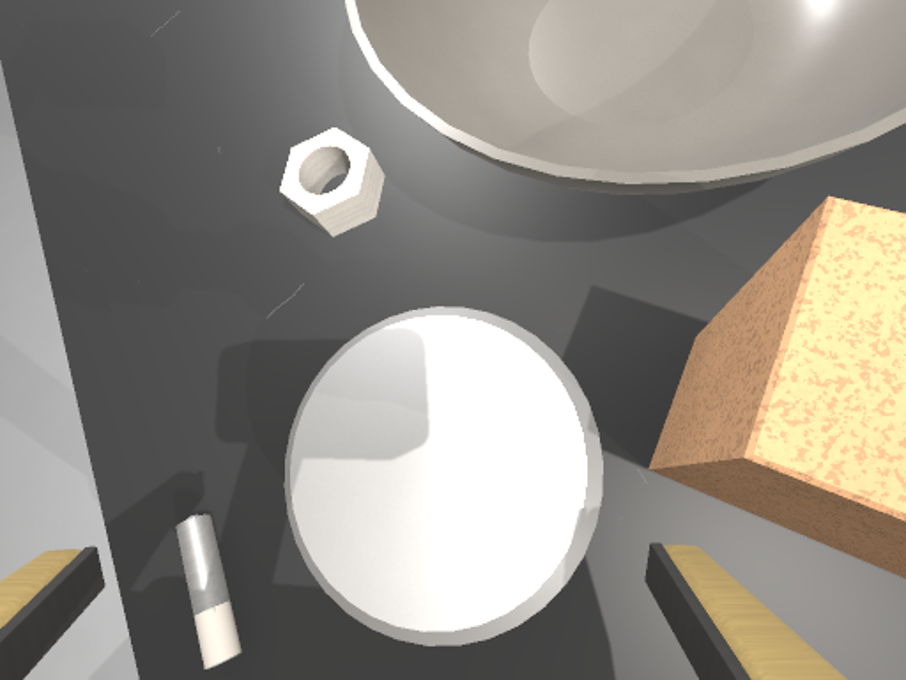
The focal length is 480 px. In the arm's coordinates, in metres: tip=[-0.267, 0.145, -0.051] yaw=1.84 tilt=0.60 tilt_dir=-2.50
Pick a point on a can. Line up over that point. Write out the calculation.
Can: at (443, 477)
Where the gripper would land if it went straight down: (430, 539)
Error right in the image ≈ 0.003 m
Error up in the image ≈ 0.014 m
Image right, in the arm's axes = (cos(yaw), sin(yaw)) = (cos(1.84), sin(1.84)) = (-0.266, 0.964)
Image up, in the arm's axes = (-sin(yaw), cos(yaw)) = (-0.964, -0.266)
Move = error right · image right + error up · image up = 0.003 · (-0.266, 0.964) + 0.014 · (-0.964, -0.266) = (-0.014, -0.001) m
Target = tip + move = (-0.267, 0.145) + (-0.014, -0.001) = (-0.281, 0.144) m
Length of the move = √((-0.014)² + (-0.001)²) = 0.014 m
Lined up before moving (within 0.02 m)? 0.014 < 0.02, so yes
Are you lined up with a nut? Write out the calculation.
Nut: at (321, 170)
Where the gripper would land if it went straight down: (430, 539)
Error right in the image ≈ -0.053 m
Error up in the image ≈ 0.131 m
Image right, in the arm's axes = (cos(yaw), sin(yaw)) = (cos(1.84), sin(1.84)) = (-0.266, 0.964)
Image up, in the arm's axes = (-sin(yaw), cos(yaw)) = (-0.964, -0.266)
Move = error right · image right + error up · image up = -0.053 · (-0.266, 0.964) + 0.131 · (-0.964, -0.266) = (-0.112, -0.086) m
Target = tip + move = (-0.267, 0.145) + (-0.112, -0.086) = (-0.379, 0.059) m
Length of the move = √((-0.112)² + (-0.086)²) = 0.141 m
Lined up (within 0.02 m)? 0.141 ≥ 0.02, so no
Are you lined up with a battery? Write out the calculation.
Battery: at (207, 590)
Where the gripper would land if it went straight down: (430, 539)
Error right in the image ≈ -0.078 m
Error up in the image ≈ -0.019 m
Image right, in the arm's axes = (cos(yaw), sin(yaw)) = (cos(1.84), sin(1.84)) = (-0.266, 0.964)
Image up, in the arm's axes = (-sin(yaw), cos(yaw)) = (-0.964, -0.266)
Move = error right · image right + error up · image up = -0.078 · (-0.266, 0.964) + (-0.019) · (-0.964, -0.266) = (0.039, -0.070) m
Target = tip + move = (-0.267, 0.145) + (0.039, -0.070) = (-0.228, 0.075) m
Length of the move = √(0.039² + (-0.070)²) = 0.080 m
Lined up (within 0.02 m)? 0.080 ≥ 0.02, so no
